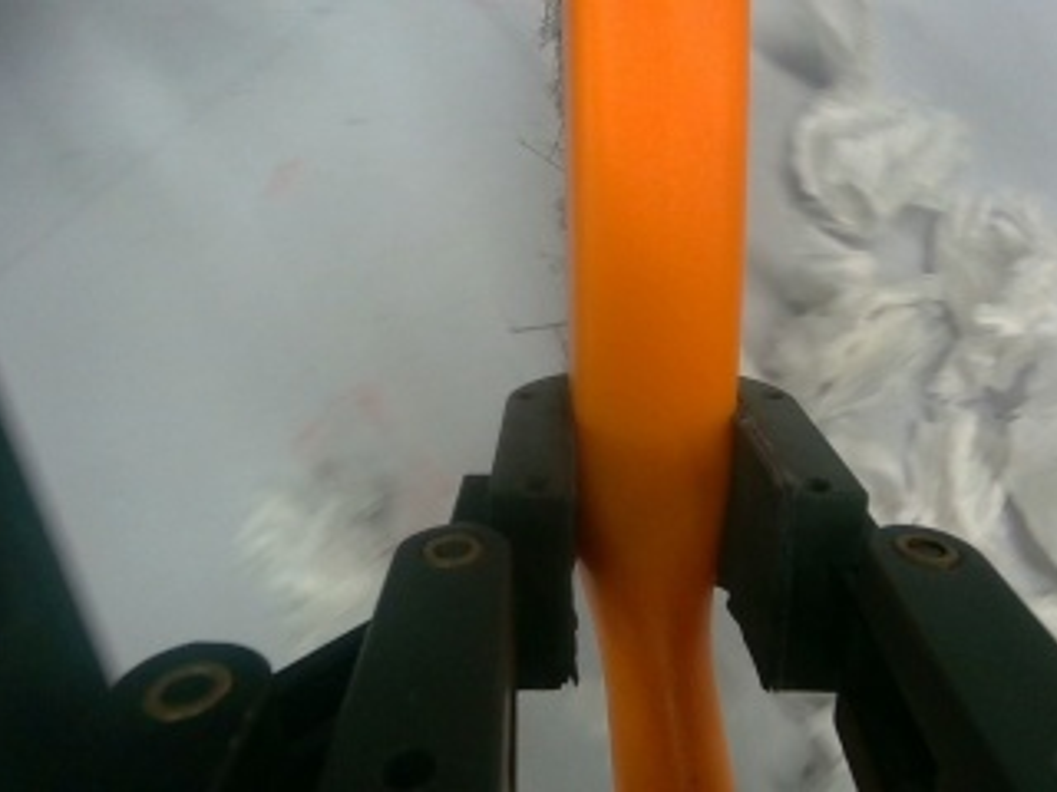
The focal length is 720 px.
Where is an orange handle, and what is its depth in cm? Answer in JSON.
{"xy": [655, 51], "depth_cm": 8.2}
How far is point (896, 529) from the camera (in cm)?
7.5
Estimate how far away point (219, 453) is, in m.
0.207
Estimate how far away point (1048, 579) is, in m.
0.154
